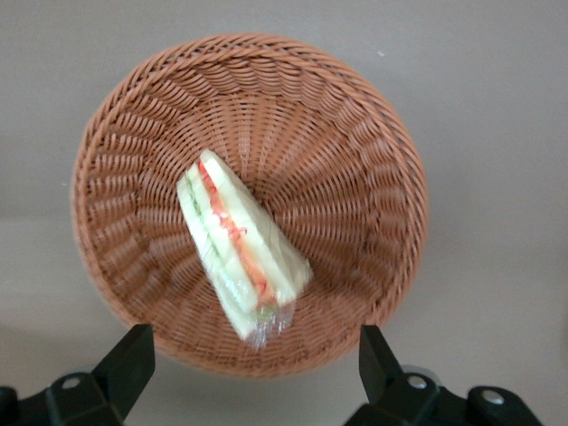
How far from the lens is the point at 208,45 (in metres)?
0.253

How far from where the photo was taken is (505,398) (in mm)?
92

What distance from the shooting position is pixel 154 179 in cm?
32.5

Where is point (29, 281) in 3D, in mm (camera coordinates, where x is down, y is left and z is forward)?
(72, 265, 363)

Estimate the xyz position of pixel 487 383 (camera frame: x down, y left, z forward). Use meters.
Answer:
(0.188, -0.224, 0.381)

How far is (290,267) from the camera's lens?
257 millimetres

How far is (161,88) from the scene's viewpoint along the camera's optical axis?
0.273 meters

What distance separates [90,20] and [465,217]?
14.91 inches

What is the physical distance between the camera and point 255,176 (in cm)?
32.0

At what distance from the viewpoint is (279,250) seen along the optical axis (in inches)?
10.14

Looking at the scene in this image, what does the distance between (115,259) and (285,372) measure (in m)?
0.186

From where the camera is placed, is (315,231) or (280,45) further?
(315,231)

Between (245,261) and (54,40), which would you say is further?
(54,40)

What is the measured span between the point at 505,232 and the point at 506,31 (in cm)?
17.9

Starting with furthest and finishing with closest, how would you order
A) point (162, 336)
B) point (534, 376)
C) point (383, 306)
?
point (534, 376) > point (162, 336) > point (383, 306)

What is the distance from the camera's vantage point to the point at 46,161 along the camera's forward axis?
13.01 inches

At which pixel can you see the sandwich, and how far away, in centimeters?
(238, 241), 25.2 centimeters

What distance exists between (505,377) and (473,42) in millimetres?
345
